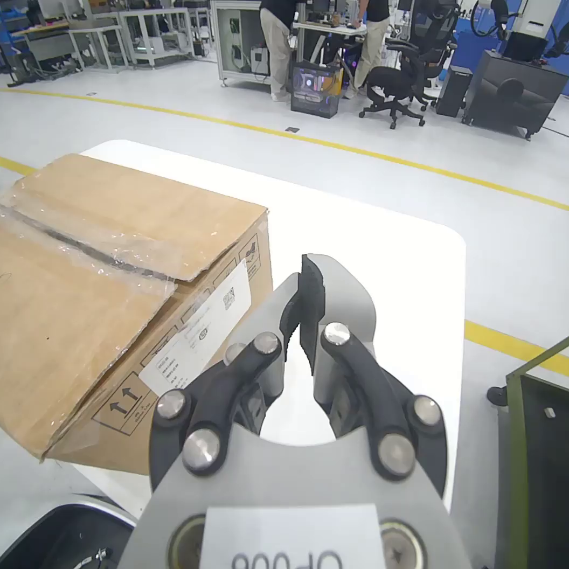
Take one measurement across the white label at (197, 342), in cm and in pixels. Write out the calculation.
Physical size ≈ 12.6 cm
Endpoints: (153, 391), (249, 286)
Size in pixels = √((249 − 153)² + (391 − 286)²) = 142 px
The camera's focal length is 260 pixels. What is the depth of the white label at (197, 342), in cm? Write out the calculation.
Depth = focal length × physical size ÷ size in pixels = 260 × 12.6 ÷ 142 = 23.1 cm
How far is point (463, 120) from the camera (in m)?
2.894
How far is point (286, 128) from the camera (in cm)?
240.8
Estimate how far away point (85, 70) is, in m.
3.603
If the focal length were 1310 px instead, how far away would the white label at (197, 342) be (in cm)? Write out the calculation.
Depth = focal length × physical size ÷ size in pixels = 1310 × 12.6 ÷ 142 = 116.2 cm
